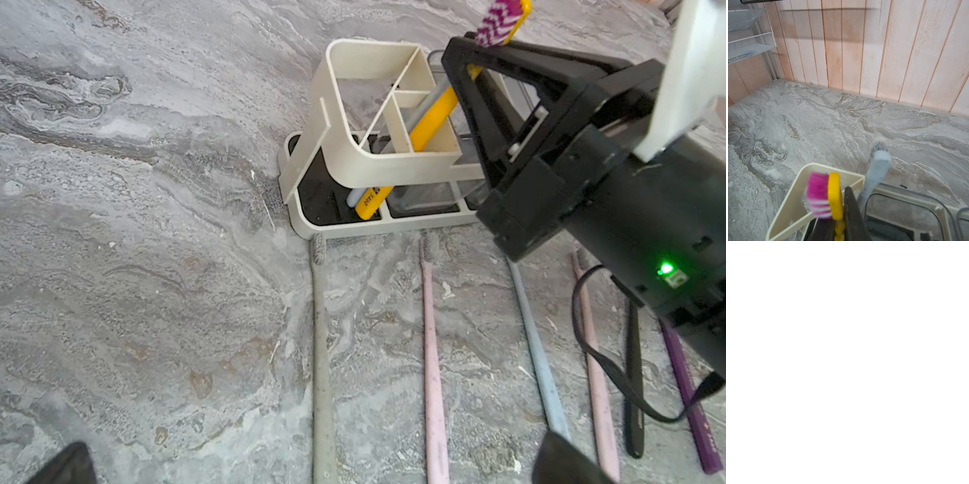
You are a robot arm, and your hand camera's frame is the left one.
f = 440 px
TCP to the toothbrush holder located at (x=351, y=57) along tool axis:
214 millimeters
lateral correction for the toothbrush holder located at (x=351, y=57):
right
